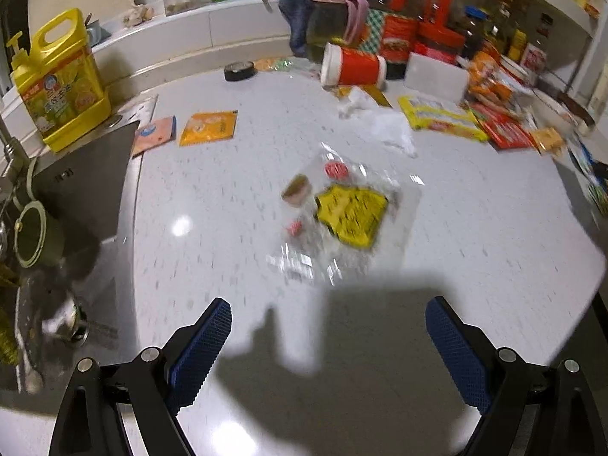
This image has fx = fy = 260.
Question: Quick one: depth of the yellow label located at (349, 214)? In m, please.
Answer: roughly 0.200 m

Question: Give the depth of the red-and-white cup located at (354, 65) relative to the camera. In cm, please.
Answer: roughly 29.8 cm

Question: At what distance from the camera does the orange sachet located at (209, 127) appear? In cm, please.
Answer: roughly 25.9 cm

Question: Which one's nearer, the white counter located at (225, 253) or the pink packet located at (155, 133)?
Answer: the white counter

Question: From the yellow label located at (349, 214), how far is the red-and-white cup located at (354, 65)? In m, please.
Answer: roughly 0.229 m

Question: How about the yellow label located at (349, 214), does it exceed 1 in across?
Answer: yes

